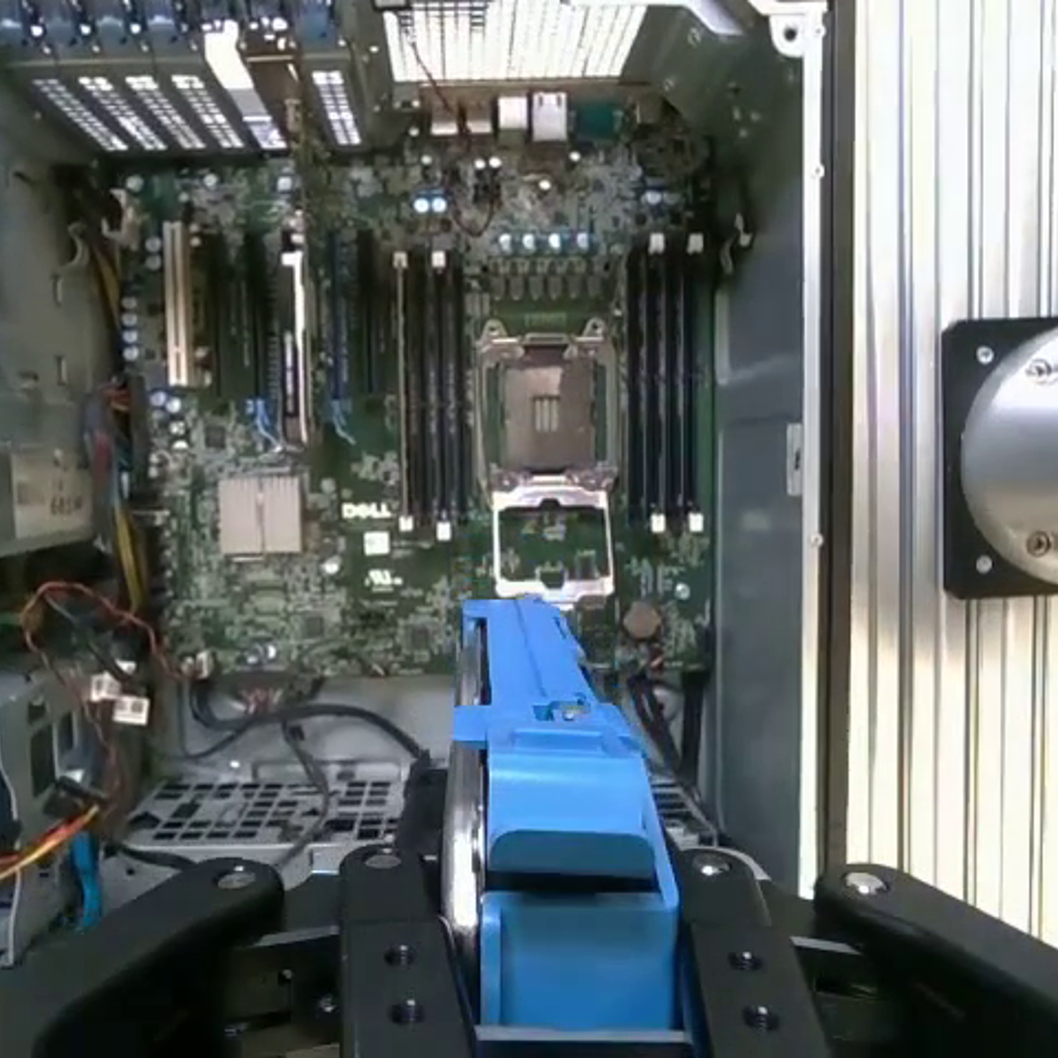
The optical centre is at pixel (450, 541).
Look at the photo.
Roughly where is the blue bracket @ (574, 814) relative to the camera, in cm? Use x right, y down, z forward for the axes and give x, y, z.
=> (1.5, 3.3, 10.5)
